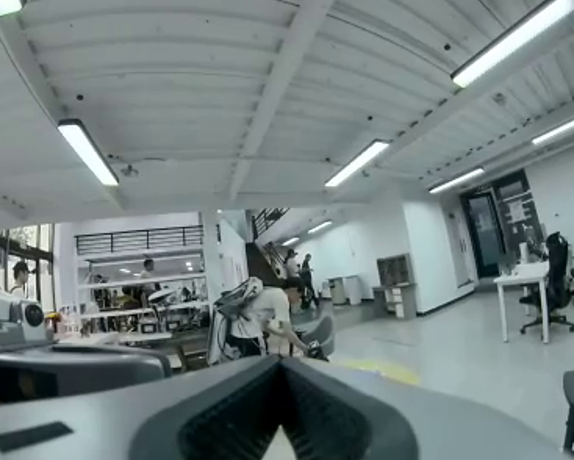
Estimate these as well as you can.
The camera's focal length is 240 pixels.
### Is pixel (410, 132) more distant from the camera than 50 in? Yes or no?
Yes

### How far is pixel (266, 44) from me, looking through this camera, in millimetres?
1539 mm

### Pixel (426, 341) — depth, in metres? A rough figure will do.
2.78 m

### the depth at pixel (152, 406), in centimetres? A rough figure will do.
6 cm

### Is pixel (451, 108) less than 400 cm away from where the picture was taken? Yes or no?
Yes

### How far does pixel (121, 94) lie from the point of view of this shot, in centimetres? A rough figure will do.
164 cm

